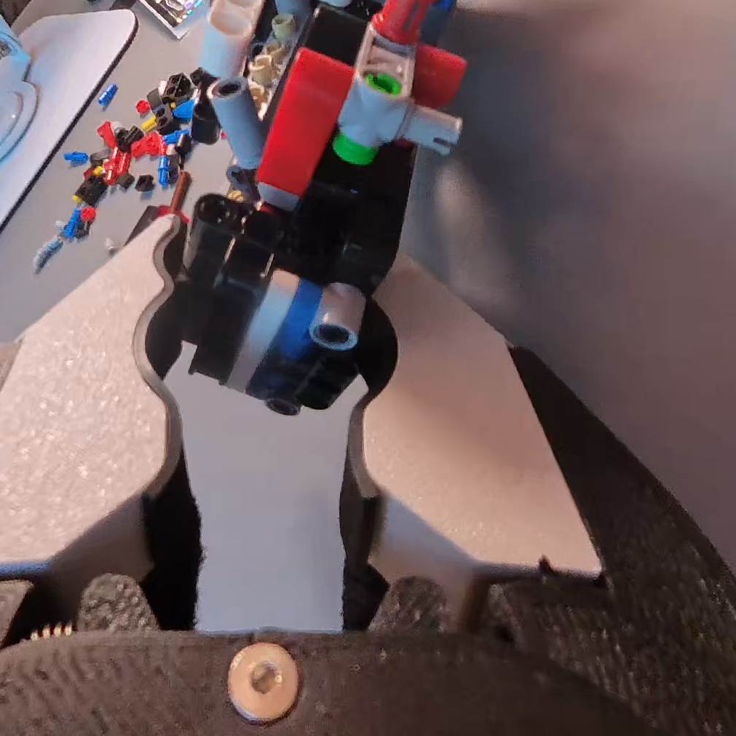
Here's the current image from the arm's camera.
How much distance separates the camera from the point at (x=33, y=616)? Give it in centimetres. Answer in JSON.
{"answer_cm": 6.0}
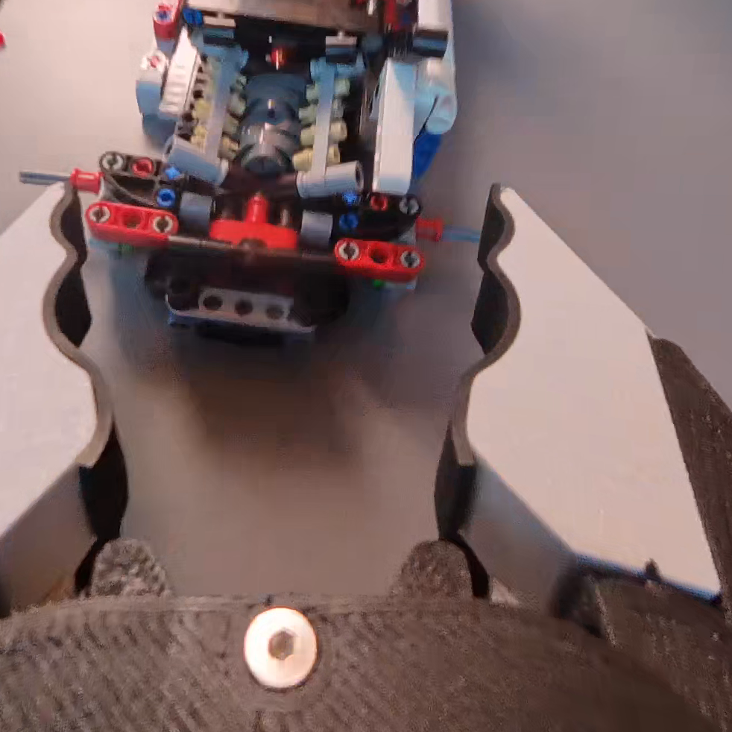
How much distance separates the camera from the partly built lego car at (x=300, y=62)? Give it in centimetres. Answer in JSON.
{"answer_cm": 15.5}
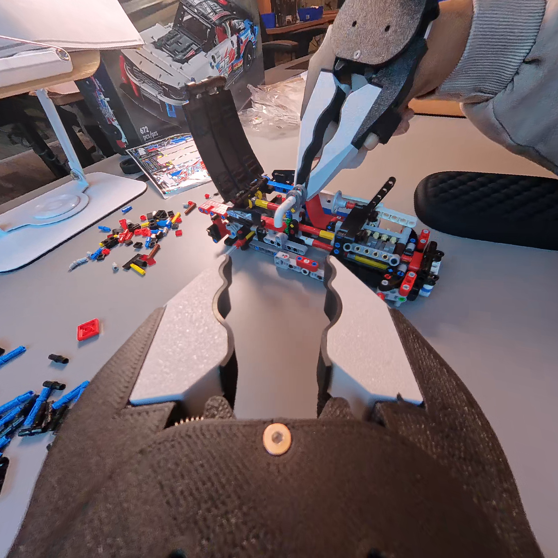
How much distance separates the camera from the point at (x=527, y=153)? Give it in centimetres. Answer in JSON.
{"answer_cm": 24.0}
